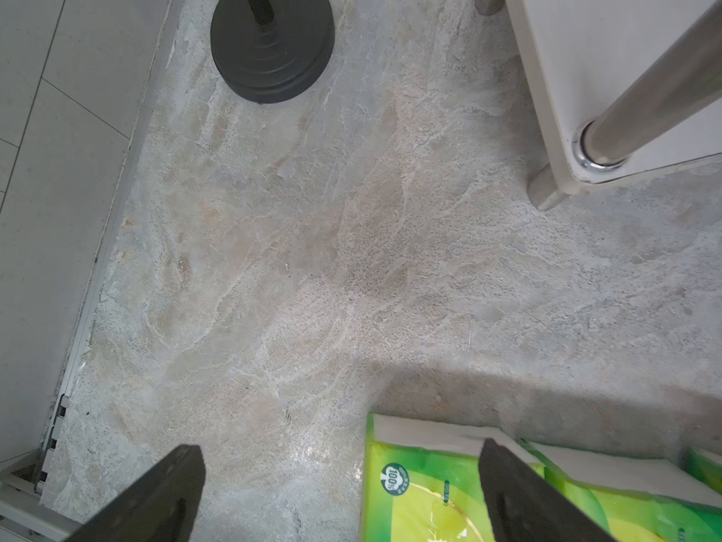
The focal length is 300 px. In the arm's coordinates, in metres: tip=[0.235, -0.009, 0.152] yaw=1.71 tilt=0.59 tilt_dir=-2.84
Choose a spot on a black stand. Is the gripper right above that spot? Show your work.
Black stand: pixel (271, 42)
Spot straight below the gripper: (363, 372)
Offset right in the image: about -0.074 m
Offset up in the image: about 0.256 m
Image right, in the arm's axes = (cos(yaw), sin(yaw)) = (cos(1.71), sin(1.71)) = (-0.139, 0.990)
Image up, in the arm's axes = (-sin(yaw), cos(yaw)) = (-0.990, -0.139)
Move = offset right * image right + offset up * image up = -0.074 * (-0.139, 0.990) + 0.256 * (-0.990, -0.139) = (-0.243, -0.109) m
Goal = tip + move = (0.235, -0.009) + (-0.243, -0.109) = (-0.008, -0.118) m
Length of the move = sqrt((-0.243)^2 + (-0.109)^2) = 0.266 m
Lined up (within 0.02 m)? 0.266 >= 0.02, so no
